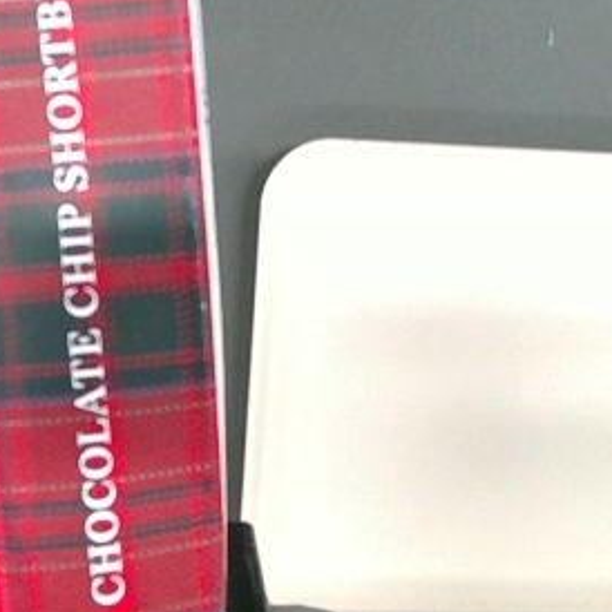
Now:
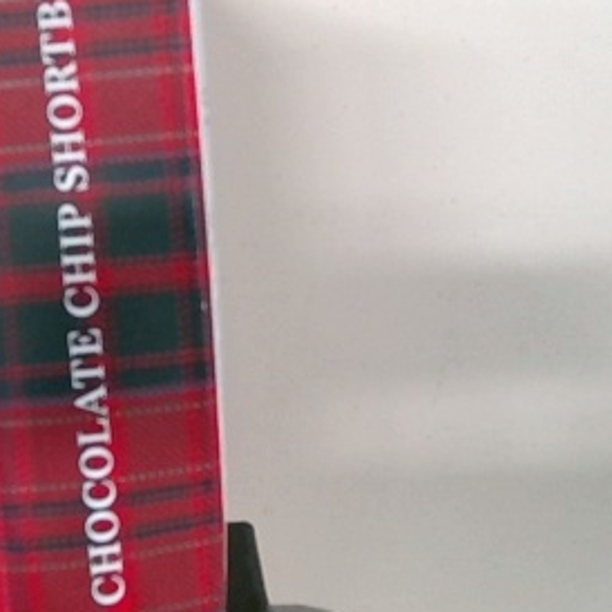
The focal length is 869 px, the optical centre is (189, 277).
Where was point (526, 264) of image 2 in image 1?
[555, 329]
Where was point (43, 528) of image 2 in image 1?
moved
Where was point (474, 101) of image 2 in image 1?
[533, 254]
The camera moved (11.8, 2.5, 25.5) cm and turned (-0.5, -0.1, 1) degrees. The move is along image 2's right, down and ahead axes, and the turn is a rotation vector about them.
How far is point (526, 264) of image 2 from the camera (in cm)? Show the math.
Match in image 1: (555, 329)
Lens distortion: small
Corrected for the turn = (555, 329) rotated by (0.5, 0.1, -1) degrees = (557, 315)
Disparity in y = 315 - 264 = 51 px
Pixels from centre = 315 - 277 = 38 px
Depth = (focal length * move down - pixels from centre * move ahead) / disparity = (869 * 2.5 - 38 * 25.5) / 51 = (2172.5 - 969) / 51 = 1203.5 / 51 = 23.6 cm
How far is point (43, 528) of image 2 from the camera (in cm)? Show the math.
Match in image 1: it moved, so can't triangulate
Depth by eye ~ 10.1 cm
